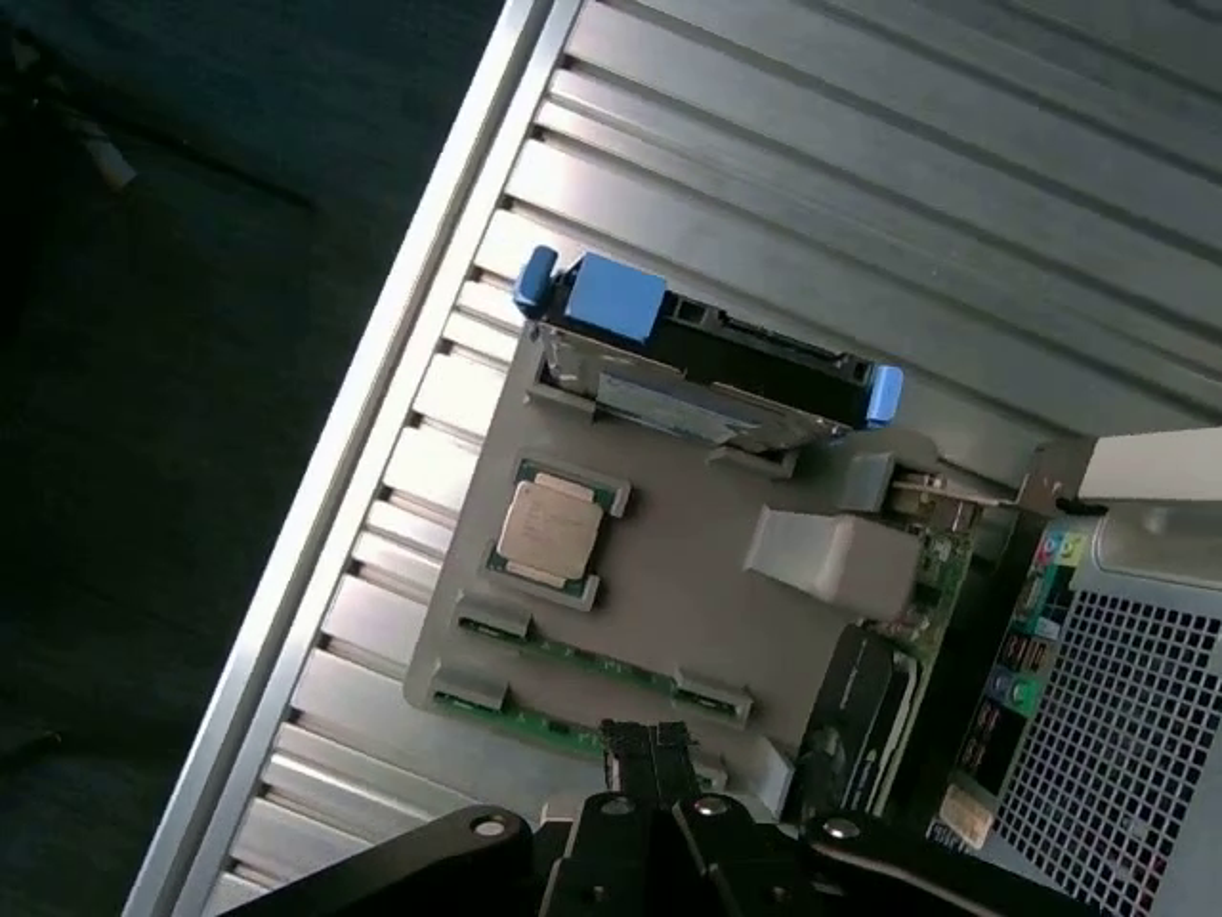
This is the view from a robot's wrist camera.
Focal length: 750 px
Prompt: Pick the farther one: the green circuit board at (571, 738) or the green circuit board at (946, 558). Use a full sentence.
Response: Comparing the green circuit board at (946, 558) and the green circuit board at (571, 738), the more distant object is the green circuit board at (571, 738).

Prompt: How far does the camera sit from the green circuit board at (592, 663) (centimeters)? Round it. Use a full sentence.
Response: From the lens, the green circuit board at (592, 663) is about 36 cm away.

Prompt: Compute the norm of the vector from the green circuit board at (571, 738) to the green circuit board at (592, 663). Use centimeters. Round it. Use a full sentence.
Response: The distance of the green circuit board at (571, 738) from the green circuit board at (592, 663) is about 4 cm.

